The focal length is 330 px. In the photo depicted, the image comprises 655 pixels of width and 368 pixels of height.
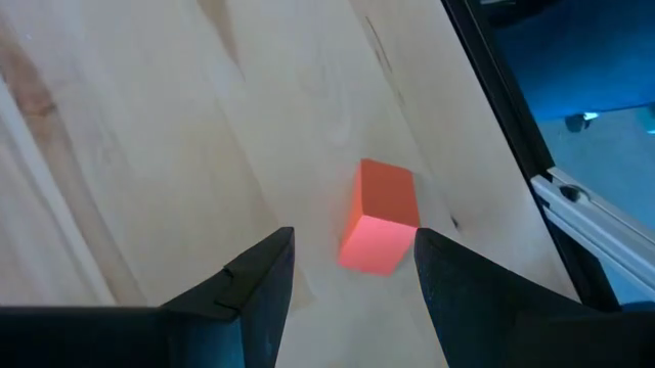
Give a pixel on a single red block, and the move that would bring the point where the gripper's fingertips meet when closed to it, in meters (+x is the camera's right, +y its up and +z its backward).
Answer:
(379, 217), offset (0.013, 0.005, -0.043)

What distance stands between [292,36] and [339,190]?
0.088 m

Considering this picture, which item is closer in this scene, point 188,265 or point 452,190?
point 188,265

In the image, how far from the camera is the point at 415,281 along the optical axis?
7.27 inches

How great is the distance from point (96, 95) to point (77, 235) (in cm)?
7.1

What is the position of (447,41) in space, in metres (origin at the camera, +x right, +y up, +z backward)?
(0.069, 0.085, -0.193)

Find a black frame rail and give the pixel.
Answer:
(512, 134)

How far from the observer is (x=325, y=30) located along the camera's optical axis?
0.601ft

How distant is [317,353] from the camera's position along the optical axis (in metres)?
0.176

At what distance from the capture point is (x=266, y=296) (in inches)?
2.76

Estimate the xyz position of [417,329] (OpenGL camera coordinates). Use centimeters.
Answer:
(4.9, -8.0, -18.4)

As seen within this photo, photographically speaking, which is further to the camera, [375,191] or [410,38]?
[410,38]

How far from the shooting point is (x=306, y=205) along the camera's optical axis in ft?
0.584

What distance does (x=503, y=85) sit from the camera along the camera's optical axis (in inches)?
7.68

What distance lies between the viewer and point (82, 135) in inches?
6.46

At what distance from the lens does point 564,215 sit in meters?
0.185

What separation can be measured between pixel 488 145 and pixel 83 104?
0.220 metres

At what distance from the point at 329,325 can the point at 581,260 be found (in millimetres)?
153
